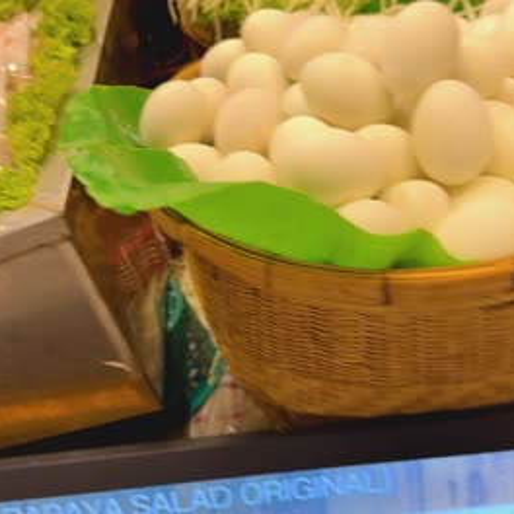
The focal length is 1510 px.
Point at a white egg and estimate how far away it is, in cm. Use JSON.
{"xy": [452, 133], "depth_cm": 85.6}
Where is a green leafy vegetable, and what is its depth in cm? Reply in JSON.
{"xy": [220, 203], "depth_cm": 82.1}
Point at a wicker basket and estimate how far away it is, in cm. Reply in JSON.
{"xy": [435, 314], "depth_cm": 83.9}
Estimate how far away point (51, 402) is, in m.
1.03
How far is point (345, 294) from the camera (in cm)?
83.1
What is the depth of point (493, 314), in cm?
84.1
